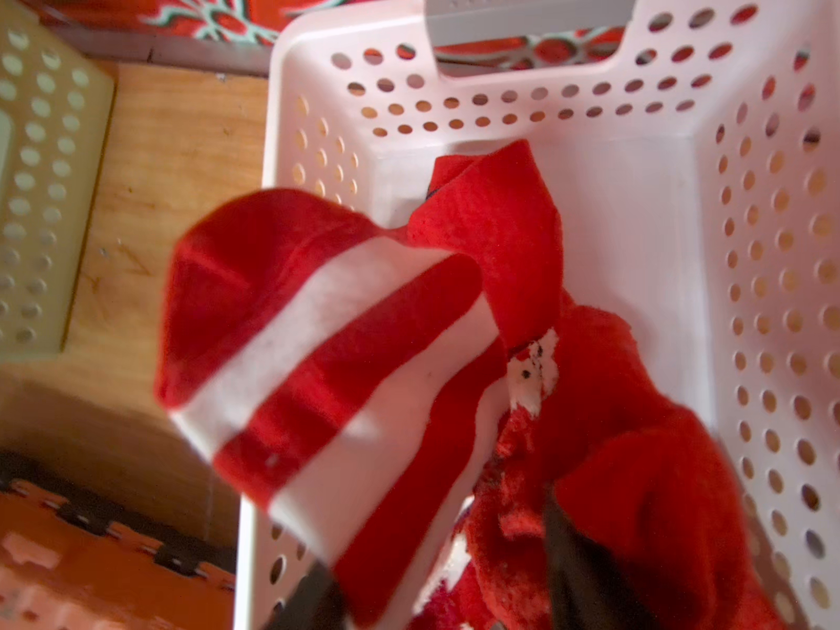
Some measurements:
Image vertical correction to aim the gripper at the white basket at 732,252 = up
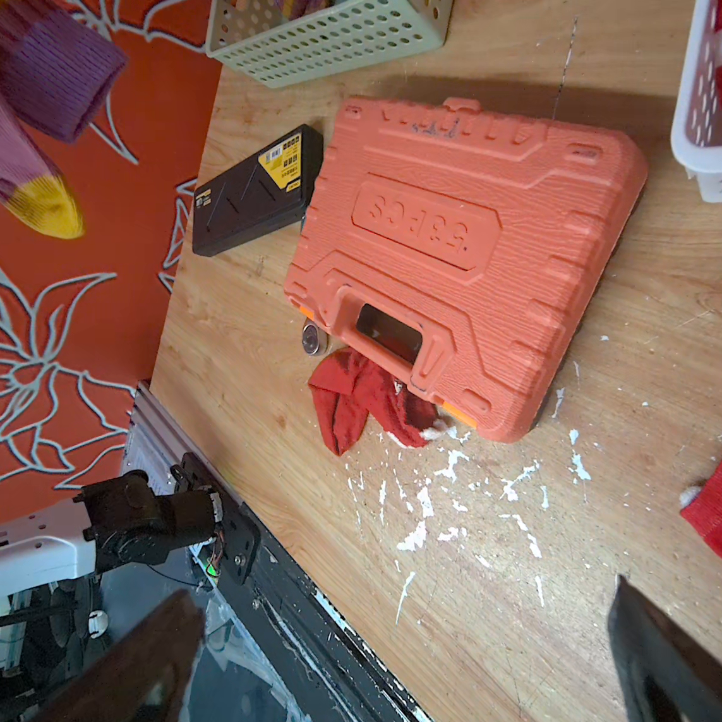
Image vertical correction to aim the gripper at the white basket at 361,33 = up
